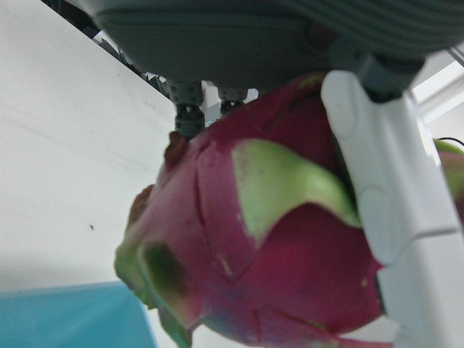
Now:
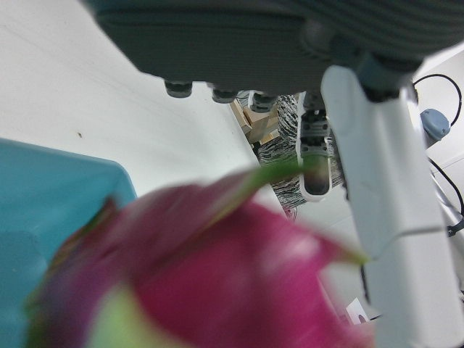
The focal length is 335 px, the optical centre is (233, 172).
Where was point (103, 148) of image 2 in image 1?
[115, 238]
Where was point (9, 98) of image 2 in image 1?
[24, 201]
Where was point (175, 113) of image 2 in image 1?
hidden
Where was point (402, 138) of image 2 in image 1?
moved
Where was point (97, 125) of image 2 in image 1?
[109, 213]
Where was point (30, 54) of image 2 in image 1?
[46, 149]
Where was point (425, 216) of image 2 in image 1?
on the gripper
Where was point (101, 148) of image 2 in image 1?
[112, 238]
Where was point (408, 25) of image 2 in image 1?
on the gripper
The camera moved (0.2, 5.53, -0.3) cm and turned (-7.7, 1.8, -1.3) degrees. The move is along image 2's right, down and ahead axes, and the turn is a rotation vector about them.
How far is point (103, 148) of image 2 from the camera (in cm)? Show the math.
Same point in image 1: (115, 238)
Lens distortion: small
Corrected for the turn = (115, 238) rotated by (7.7, -1.8, 1.3) degrees = (104, 190)
Parallax in y = 190 - 148 = 42 px
Pixels from centre = 190 - 172 = 18 px
Depth = (focal length * move down - pixels from centre * move ahead) / parallax = (335 * 5.53 - 18 * (-0.3)) / 42 = (1852.55 - (-5.4)) / 42 = 1857.95 / 42 = 44.2 cm
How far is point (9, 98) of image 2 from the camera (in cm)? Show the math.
Same point in image 1: (24, 201)
Lens distortion: small
Corrected for the turn = (24, 201) rotated by (7.7, -1.8, 1.3) degrees = (9, 151)
Parallax in y = 151 - 98 = 53 px
Pixels from centre = 151 - 172 = -21 px
Depth = (focal length * move down - pixels from centre * move ahead) / parallax = (335 * 5.53 - (-21) * (-0.3)) / 53 = (1852.55 - 6.3) / 53 = 1846.25 / 53 = 34.8 cm
